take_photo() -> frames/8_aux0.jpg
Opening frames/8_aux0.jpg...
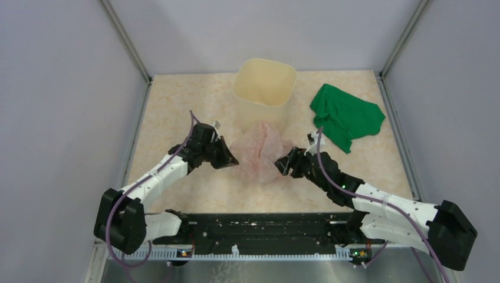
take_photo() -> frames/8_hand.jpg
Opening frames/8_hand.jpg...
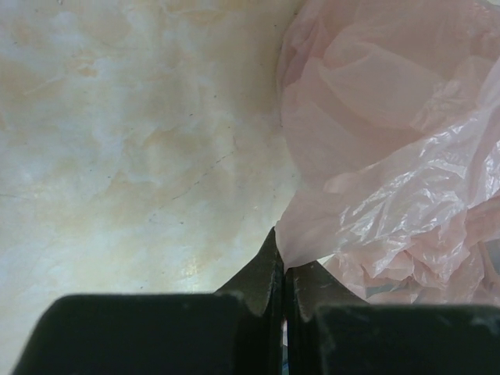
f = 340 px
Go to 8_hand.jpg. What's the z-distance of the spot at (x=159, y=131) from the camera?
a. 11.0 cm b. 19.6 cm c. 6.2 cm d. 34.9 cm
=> b
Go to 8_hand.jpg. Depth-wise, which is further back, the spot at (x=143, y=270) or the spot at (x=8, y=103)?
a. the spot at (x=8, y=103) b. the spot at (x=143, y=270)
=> b
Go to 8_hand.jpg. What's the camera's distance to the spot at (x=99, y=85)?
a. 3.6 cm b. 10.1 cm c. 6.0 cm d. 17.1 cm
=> d
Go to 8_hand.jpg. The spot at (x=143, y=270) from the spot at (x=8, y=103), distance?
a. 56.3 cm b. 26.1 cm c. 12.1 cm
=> c
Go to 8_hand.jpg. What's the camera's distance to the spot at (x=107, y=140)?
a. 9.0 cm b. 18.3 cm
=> b
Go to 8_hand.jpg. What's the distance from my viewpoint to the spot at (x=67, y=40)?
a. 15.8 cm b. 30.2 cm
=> a
